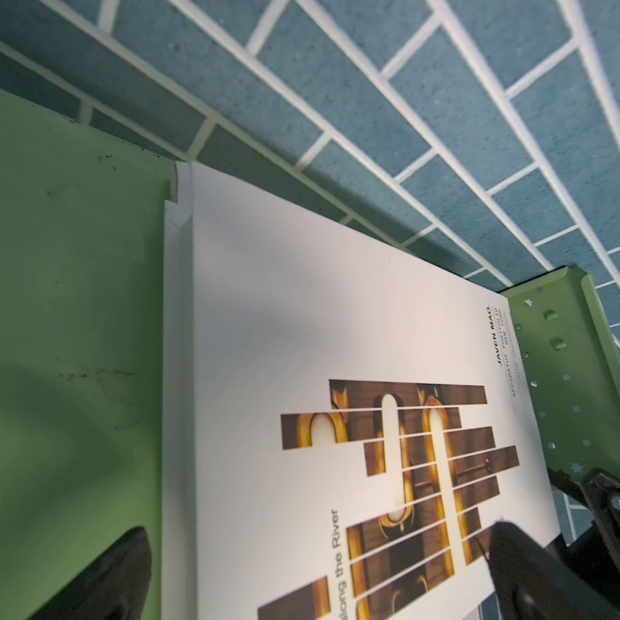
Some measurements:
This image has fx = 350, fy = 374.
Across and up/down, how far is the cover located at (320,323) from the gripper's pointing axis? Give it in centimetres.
Left by 0.1 centimetres, then up by 2.3 centimetres
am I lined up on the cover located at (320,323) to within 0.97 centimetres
No
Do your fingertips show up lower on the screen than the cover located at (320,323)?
Yes
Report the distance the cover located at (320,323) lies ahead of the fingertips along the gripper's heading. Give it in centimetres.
Around 7.4 centimetres
